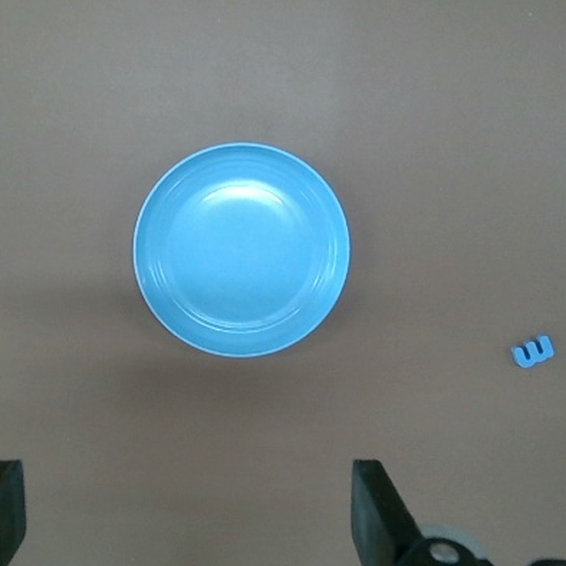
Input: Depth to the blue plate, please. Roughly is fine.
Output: About 0.52 metres.
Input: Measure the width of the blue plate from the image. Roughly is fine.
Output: About 0.20 metres.
